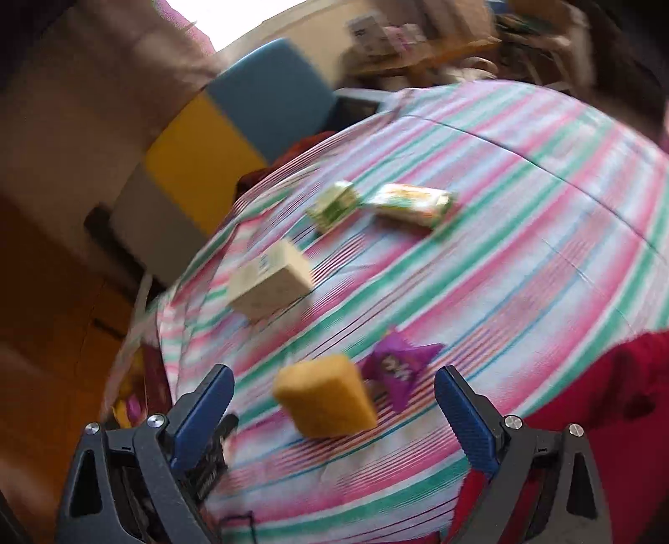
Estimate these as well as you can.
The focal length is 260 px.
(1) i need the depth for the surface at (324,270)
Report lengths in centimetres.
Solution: Depth: 29.9 cm.
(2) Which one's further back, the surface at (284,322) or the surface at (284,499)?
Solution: My answer is the surface at (284,322).
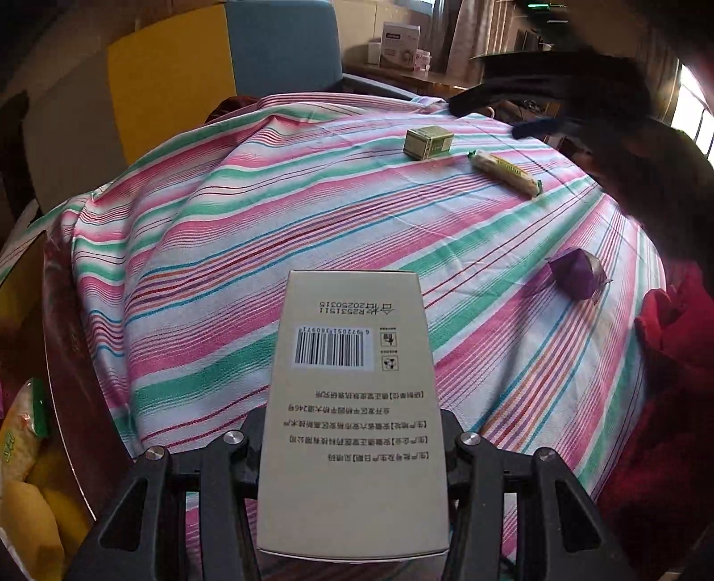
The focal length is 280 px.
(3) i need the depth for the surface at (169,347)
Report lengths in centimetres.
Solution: Depth: 12.1 cm.
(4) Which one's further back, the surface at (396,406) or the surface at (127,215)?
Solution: My answer is the surface at (127,215).
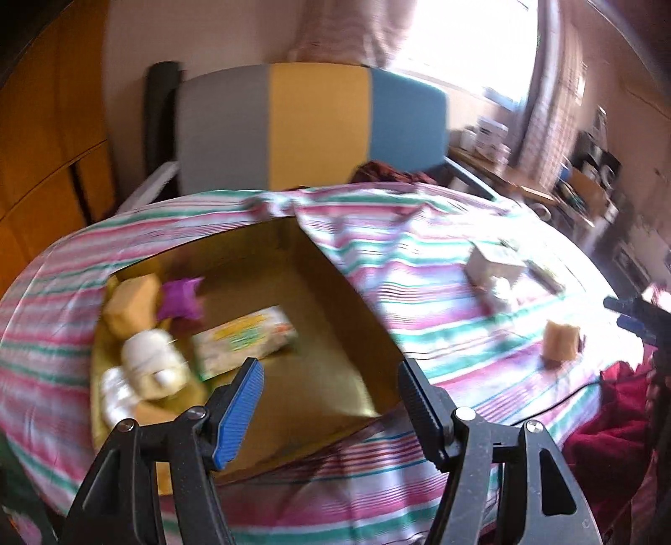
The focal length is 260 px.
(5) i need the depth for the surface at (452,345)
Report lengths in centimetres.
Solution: Depth: 26.6 cm.
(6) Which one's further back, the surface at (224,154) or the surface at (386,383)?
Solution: My answer is the surface at (224,154).
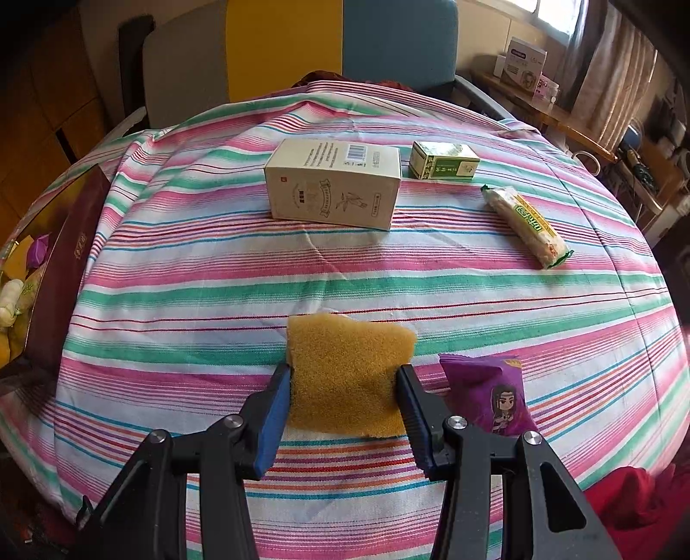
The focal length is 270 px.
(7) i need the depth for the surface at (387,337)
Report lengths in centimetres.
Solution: Depth: 11.5 cm.
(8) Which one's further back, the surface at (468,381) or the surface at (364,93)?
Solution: My answer is the surface at (364,93).
